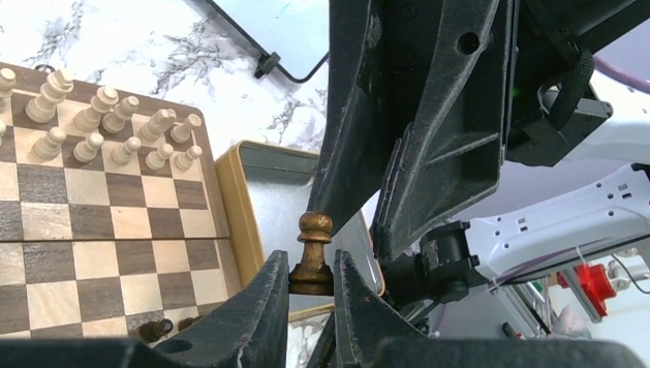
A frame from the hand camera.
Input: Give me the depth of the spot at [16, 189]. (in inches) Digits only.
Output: 12.2
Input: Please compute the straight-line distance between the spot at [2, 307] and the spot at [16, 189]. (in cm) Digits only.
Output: 8.2
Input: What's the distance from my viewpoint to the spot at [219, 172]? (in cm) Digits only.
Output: 45.6
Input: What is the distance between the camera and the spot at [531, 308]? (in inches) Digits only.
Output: 40.3
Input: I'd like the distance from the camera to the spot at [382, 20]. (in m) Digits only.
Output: 0.192
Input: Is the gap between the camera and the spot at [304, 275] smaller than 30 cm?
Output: Yes.
